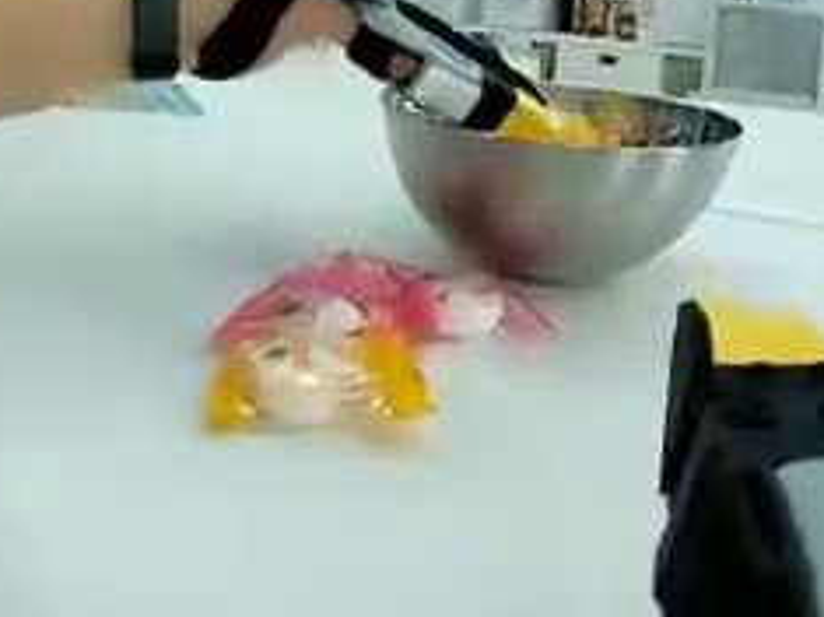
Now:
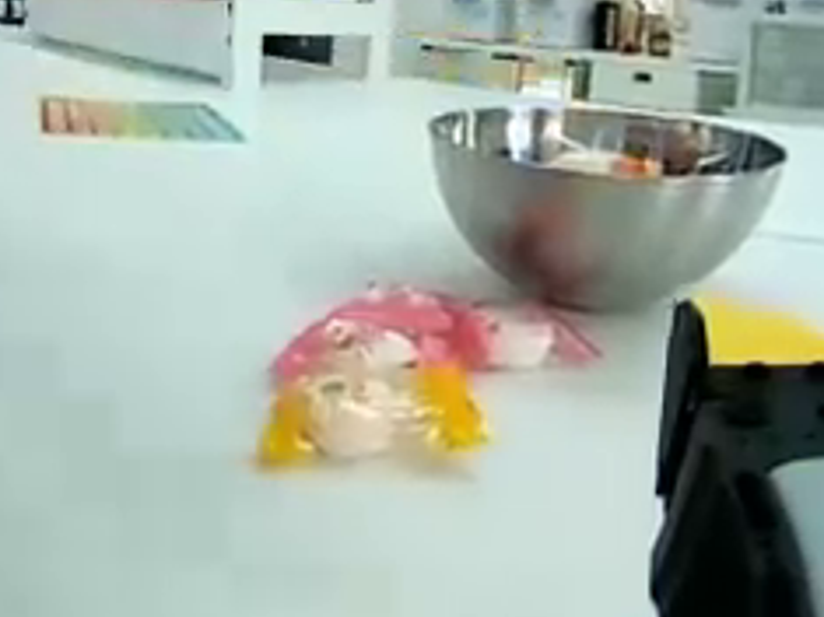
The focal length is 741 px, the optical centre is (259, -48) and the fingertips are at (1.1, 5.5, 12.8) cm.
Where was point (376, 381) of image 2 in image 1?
[320, 347]
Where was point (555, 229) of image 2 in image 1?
[508, 200]
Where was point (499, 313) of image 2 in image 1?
[449, 283]
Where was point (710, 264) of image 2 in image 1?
[667, 238]
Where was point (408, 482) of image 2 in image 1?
[358, 451]
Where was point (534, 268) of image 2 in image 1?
[486, 238]
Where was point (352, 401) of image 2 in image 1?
[293, 367]
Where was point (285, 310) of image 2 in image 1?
[235, 277]
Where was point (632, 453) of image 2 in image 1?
[585, 427]
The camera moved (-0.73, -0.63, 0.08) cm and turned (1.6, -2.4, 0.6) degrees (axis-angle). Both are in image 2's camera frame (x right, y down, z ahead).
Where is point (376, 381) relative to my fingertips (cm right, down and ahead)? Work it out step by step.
Match in image 1: (320, 347)
Lens distortion: too large to triangulate
Estimated depth ≈ 23.1 cm
Right of the camera ≈ 4.2 cm
Down from the camera ≈ 15.4 cm
From the fingertips = (right, down, depth) - fingertips = (4.2, 15.4, 23.1) - (1.1, 5.5, 12.8) = (3.1, 9.9, 10.3) cm
Between the fingers? no
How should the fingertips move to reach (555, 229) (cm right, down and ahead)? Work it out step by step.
Match in image 1: (508, 200)
Lens distortion: too large to triangulate
Estimated depth ≈ 28.7 cm
Right of the camera ≈ 12.8 cm
Down from the camera ≈ 12.1 cm
From the fingertips = (right, down, depth) - fingertips = (12.8, 12.1, 28.7) - (1.1, 5.5, 12.8) = (11.7, 6.6, 15.9) cm
Between the fingers? no
